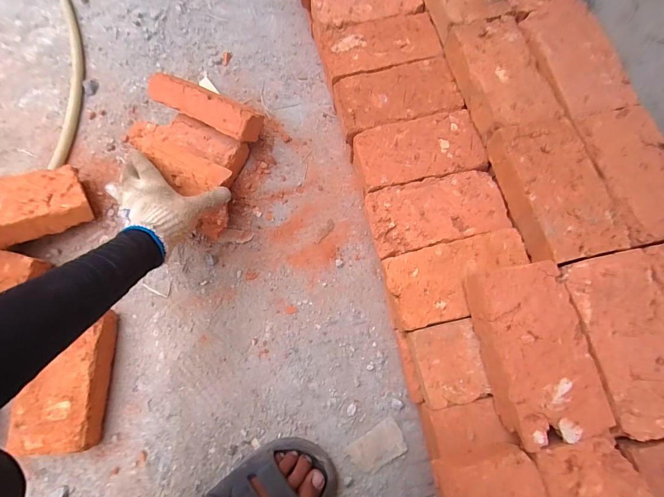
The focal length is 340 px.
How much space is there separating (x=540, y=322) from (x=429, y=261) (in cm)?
14.8

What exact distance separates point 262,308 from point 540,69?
0.559 m

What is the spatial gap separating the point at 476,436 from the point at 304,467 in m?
0.234

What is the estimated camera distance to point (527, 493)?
1.171 ft

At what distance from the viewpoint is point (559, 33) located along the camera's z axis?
50.8 centimetres

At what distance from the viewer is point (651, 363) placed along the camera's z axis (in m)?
0.384

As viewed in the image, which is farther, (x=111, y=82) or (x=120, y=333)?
(x=111, y=82)

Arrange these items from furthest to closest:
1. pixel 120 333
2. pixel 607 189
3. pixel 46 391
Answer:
pixel 120 333
pixel 46 391
pixel 607 189

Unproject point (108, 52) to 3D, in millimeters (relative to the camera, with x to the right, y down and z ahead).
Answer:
(-481, -421, 725)

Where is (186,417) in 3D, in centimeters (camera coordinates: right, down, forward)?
(-22.2, 25.8, 51.6)

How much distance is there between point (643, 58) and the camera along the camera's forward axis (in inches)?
18.01

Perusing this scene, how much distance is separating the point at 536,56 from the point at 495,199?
22.4cm

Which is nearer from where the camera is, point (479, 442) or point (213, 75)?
point (479, 442)

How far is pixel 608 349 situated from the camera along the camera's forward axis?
390 mm

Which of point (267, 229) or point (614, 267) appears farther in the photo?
point (267, 229)

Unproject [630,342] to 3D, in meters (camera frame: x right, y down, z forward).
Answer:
(0.342, 0.108, 0.389)

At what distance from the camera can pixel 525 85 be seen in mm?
488

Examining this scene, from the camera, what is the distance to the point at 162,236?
0.416m

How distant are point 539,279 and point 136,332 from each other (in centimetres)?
59.7

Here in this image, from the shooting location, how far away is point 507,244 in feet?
1.542

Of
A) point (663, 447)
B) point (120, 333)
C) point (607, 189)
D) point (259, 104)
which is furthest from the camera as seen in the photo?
point (259, 104)

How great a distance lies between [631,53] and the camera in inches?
18.54

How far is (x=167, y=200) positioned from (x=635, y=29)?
67.1cm
